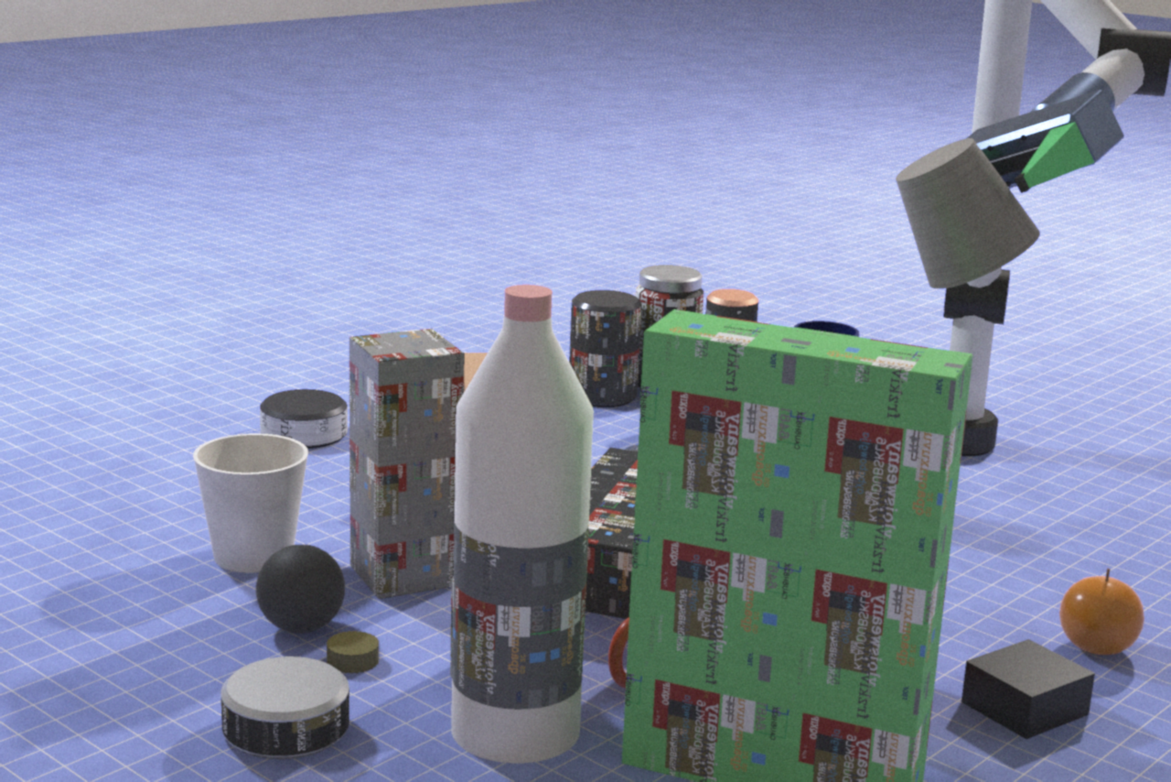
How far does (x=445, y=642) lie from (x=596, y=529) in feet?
0.499

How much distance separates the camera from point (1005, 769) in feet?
3.810

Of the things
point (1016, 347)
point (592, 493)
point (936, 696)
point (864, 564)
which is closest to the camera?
point (864, 564)

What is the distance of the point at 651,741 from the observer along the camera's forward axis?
1135 millimetres

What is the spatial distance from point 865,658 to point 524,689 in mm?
224

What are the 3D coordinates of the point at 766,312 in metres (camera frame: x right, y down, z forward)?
(0.228, -0.099, 2.188)

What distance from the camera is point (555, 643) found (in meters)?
1.125

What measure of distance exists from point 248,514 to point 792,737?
50.6cm

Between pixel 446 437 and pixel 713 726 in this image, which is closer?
pixel 713 726

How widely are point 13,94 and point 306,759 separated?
265.7 centimetres

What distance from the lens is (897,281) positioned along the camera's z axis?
235.8 centimetres

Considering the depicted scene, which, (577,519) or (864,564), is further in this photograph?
(577,519)

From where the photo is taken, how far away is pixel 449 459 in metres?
1.357

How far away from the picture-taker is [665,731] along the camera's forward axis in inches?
44.42

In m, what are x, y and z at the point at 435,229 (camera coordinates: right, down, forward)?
(-0.220, -0.236, 2.537)

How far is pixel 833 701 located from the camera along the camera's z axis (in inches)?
42.34

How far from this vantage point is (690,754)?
112.6cm
